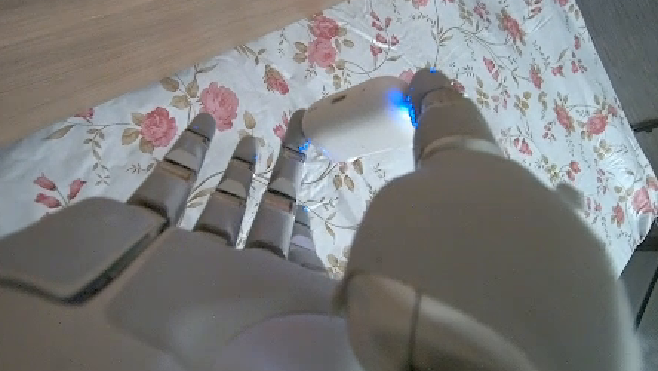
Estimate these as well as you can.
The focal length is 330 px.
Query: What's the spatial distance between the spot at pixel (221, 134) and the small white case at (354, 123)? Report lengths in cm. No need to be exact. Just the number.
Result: 37
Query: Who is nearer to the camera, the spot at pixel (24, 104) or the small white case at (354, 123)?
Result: small white case at (354, 123)
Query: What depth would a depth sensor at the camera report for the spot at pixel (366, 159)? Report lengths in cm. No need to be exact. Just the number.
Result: 59
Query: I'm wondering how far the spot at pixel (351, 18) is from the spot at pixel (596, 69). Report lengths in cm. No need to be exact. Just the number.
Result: 71
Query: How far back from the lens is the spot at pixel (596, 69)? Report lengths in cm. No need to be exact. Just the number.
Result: 92
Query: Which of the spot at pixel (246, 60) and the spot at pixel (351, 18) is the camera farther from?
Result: spot at pixel (351, 18)
